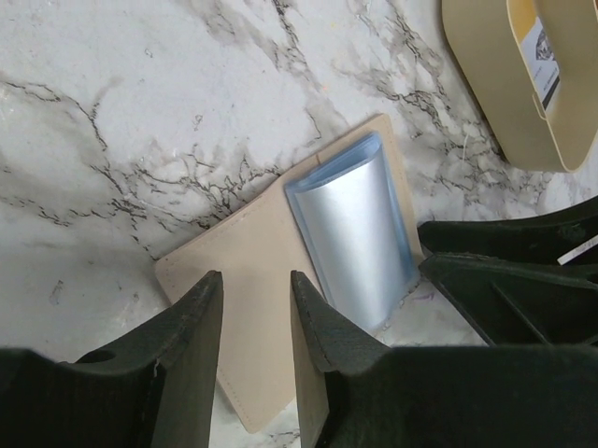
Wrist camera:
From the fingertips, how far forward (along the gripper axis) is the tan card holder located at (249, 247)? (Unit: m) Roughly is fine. Approximately 0.04 metres.
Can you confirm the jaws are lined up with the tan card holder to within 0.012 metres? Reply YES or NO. NO.
